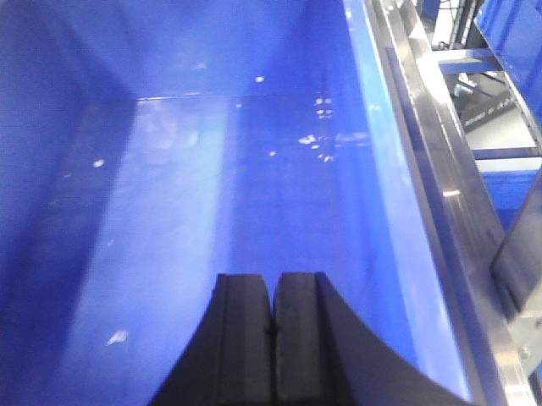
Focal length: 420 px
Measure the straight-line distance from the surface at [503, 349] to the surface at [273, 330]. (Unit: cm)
30.9 cm
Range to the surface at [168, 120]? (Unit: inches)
21.0 in
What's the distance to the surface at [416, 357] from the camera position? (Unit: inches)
7.2 in
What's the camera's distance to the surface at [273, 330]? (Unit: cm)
9.2 cm
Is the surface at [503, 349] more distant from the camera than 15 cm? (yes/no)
yes
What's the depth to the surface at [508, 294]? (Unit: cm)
33.8 cm
